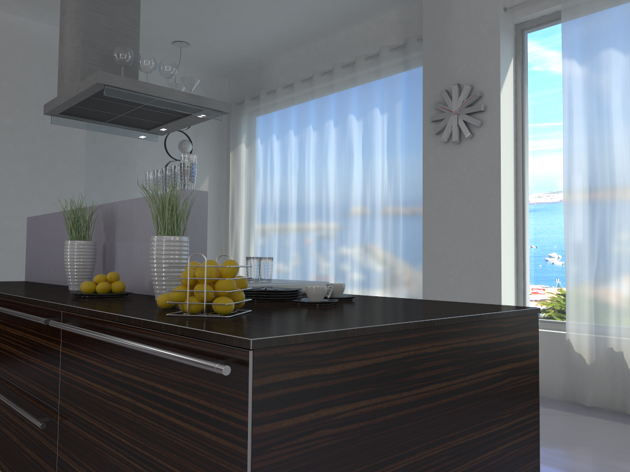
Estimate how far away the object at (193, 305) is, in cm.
153.8
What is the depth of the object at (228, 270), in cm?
156.6
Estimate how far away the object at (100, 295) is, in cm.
229.1
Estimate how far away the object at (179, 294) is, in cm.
154.1
